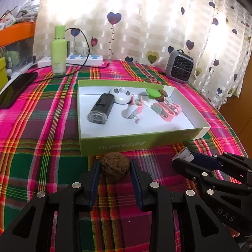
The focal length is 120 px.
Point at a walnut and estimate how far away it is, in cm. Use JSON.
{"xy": [115, 168], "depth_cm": 10.7}
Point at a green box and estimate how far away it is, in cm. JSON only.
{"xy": [134, 144], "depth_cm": 14.7}
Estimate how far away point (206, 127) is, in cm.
17.8
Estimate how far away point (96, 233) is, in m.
0.087
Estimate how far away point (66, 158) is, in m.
0.139
